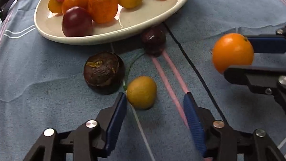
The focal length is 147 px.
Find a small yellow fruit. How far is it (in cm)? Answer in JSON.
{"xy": [141, 92], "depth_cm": 11.2}
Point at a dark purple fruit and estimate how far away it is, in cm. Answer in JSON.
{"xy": [154, 40], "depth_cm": 14.3}
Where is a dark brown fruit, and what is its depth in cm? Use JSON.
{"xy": [104, 69], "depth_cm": 12.1}
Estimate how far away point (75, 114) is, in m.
0.116
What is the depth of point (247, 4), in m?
0.223
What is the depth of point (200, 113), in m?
0.085
